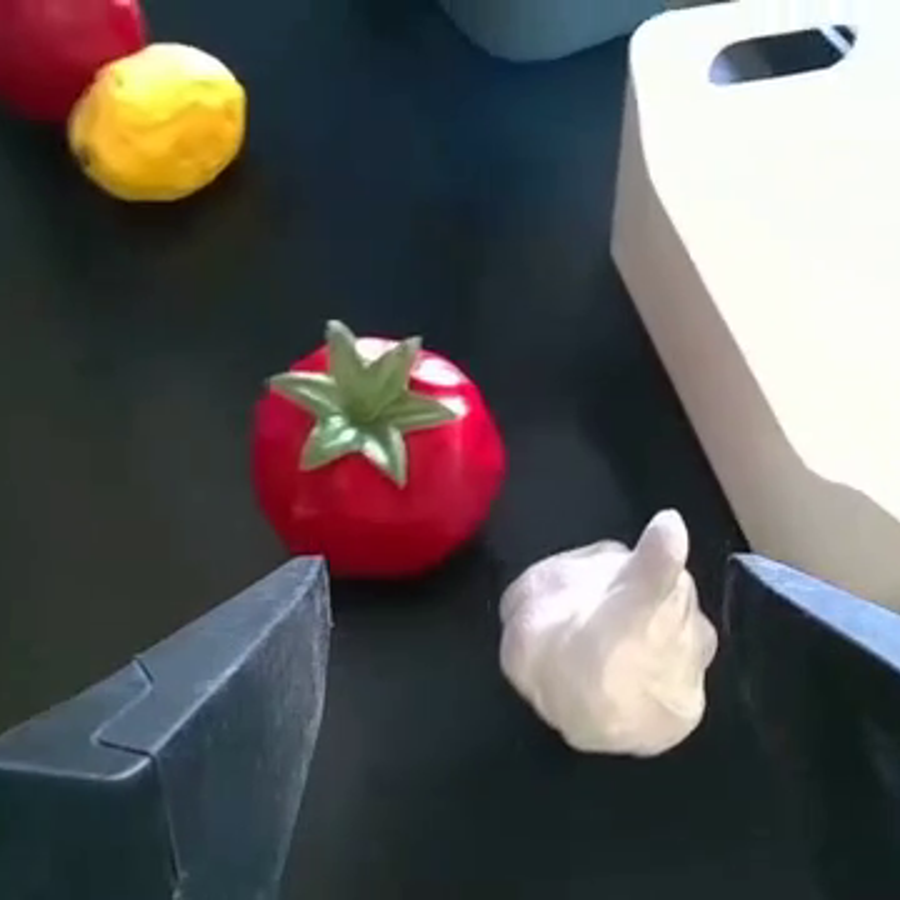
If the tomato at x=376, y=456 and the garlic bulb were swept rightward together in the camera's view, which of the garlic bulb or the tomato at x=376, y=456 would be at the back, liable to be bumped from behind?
The tomato.

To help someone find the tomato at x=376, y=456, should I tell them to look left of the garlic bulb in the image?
Yes.

